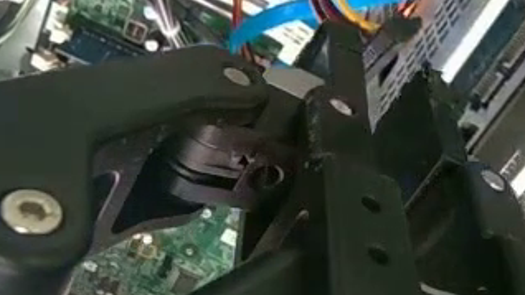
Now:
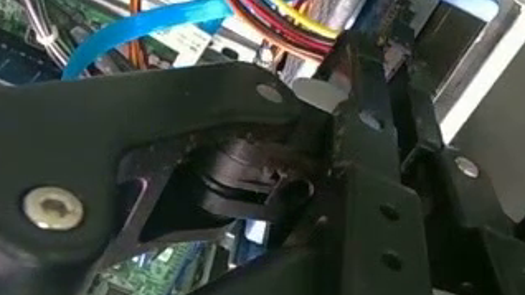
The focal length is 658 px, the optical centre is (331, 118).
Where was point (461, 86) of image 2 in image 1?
out of view
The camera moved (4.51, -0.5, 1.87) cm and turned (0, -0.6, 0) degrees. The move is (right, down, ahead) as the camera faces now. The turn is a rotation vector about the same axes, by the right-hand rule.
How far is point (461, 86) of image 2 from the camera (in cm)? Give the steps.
Match in image 1: out of view, so can't triangulate
Estimated depth ≈ 16.7 cm
